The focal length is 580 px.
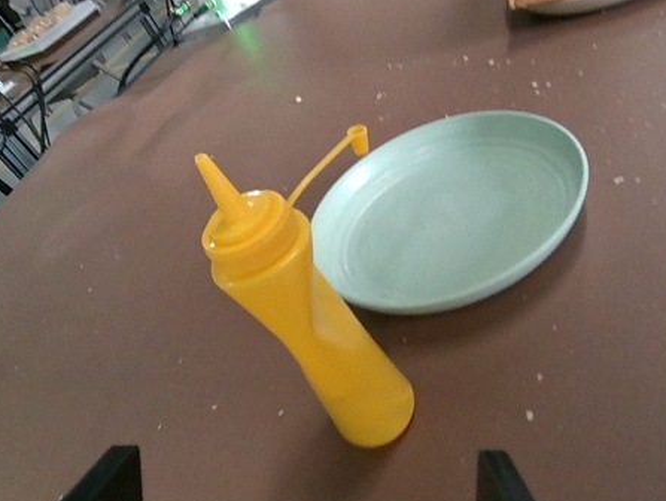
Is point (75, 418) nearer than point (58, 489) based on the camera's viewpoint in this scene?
No

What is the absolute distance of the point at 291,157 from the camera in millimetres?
594

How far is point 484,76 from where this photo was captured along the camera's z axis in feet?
1.782

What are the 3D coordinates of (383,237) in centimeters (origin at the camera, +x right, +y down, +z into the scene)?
(3.7, -0.9, 42.1)

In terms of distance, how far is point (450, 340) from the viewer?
33.4 centimetres

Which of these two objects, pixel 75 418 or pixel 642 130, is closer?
pixel 642 130

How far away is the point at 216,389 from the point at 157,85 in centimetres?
75.5

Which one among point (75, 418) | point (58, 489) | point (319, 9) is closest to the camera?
point (58, 489)

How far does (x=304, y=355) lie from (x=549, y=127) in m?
0.254

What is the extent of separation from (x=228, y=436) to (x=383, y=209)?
0.200 metres

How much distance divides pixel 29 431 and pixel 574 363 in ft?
1.309

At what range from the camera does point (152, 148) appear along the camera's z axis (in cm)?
78.2

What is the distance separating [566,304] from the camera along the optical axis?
12.46 inches

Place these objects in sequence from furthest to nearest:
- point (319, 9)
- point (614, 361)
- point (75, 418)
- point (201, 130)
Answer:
1. point (319, 9)
2. point (201, 130)
3. point (75, 418)
4. point (614, 361)

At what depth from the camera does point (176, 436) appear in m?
0.376

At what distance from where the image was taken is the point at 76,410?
1.447ft

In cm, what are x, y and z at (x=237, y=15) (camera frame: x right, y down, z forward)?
(-18.1, -44.8, 110.6)

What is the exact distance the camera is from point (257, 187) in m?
0.580

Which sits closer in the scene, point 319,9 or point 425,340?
point 425,340

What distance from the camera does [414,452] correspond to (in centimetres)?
29.2

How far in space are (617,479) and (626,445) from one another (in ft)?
0.055

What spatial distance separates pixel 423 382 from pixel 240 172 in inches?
14.42

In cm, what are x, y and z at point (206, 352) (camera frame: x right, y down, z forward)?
(-9.2, 7.5, 42.4)
